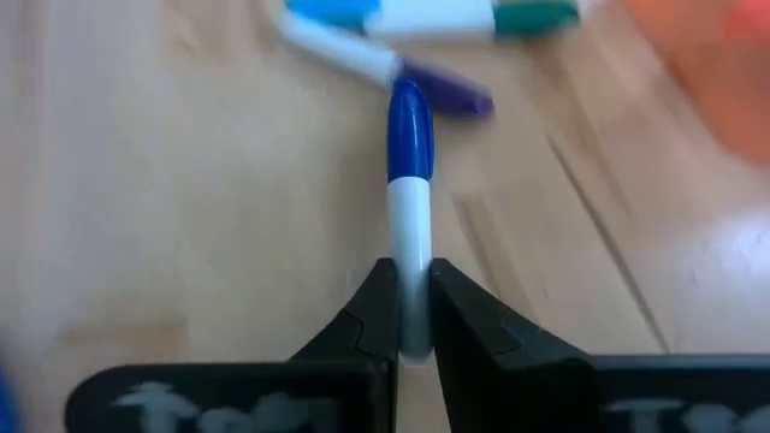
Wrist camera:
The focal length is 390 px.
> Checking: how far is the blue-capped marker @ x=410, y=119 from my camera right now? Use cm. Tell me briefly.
The blue-capped marker @ x=410, y=119 is at a depth of 11.5cm.
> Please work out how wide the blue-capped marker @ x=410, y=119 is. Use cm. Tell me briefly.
The true width of the blue-capped marker @ x=410, y=119 is 1.1cm.
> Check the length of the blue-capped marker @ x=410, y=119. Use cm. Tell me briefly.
The estimate for the length of the blue-capped marker @ x=410, y=119 is 8.3cm.
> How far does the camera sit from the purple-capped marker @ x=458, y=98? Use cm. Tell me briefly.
Seen from the camera, the purple-capped marker @ x=458, y=98 lies at a depth of 14.0cm.
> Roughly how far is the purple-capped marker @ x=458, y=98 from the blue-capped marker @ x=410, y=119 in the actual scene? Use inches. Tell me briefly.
The vector from the purple-capped marker @ x=458, y=98 to the blue-capped marker @ x=410, y=119 has a length of 1.4in.
